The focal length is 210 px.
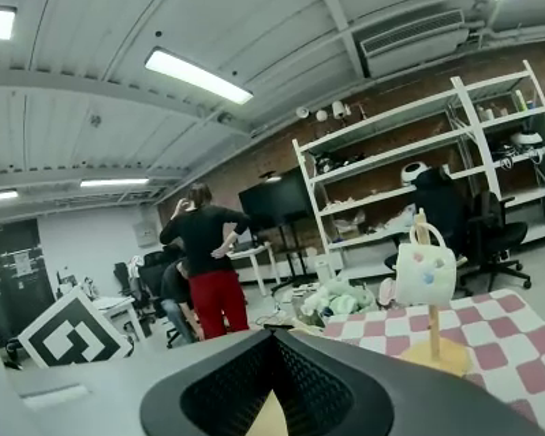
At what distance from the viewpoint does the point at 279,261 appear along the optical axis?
3.443 metres

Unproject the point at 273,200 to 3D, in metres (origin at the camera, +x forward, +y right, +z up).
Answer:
(2.973, 0.019, 0.257)

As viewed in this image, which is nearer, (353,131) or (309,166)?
(353,131)

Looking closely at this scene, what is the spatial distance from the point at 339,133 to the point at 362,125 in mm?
273

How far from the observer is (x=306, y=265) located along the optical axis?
322.1cm

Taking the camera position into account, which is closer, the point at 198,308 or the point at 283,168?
the point at 198,308

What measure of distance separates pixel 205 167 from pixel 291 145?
1905 millimetres

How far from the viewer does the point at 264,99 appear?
2.846 metres

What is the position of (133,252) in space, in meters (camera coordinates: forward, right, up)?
(4.650, -3.542, -0.825)

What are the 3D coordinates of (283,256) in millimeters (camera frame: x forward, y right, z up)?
(3400, 182, -638)

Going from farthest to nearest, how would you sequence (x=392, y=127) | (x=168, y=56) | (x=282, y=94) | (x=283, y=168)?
(x=283, y=168), (x=282, y=94), (x=392, y=127), (x=168, y=56)

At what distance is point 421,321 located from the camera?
1.561 feet

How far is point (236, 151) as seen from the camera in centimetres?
359.8

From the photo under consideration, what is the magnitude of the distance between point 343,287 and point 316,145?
5.749 ft

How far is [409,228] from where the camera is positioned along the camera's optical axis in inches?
77.30

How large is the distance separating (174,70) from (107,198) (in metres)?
4.102

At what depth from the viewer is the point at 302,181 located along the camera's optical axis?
270.8 centimetres

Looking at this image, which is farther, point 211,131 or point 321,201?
point 211,131

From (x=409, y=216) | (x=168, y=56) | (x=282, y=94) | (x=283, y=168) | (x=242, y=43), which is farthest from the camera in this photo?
(x=283, y=168)

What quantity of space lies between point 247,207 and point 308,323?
204.0 centimetres

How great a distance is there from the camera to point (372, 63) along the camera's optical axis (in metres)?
2.024

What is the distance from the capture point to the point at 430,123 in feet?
6.978

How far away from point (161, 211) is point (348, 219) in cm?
480.7
